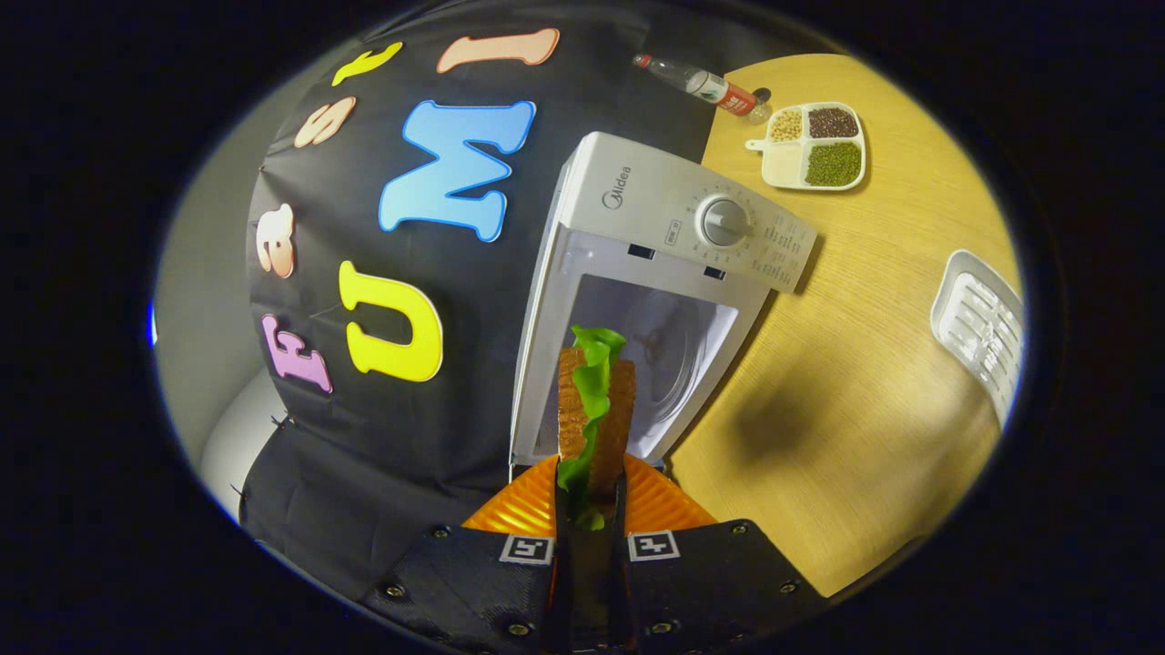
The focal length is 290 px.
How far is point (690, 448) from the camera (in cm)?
39.9
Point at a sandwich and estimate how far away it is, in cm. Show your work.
Position in the image: (596, 376)
Opposite edges: (558, 427), (629, 428)
Span in pixels = √((629 - 558)² + (428 - 427)²) = 71 px
True span ≈ 2.8 cm
Depth = focal length · true span / span in pixels = 290 · 2.8 / 71 = 11.4 cm
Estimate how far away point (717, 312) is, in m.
0.307
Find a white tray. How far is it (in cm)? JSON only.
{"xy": [786, 153], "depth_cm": 21.7}
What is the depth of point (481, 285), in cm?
55.5
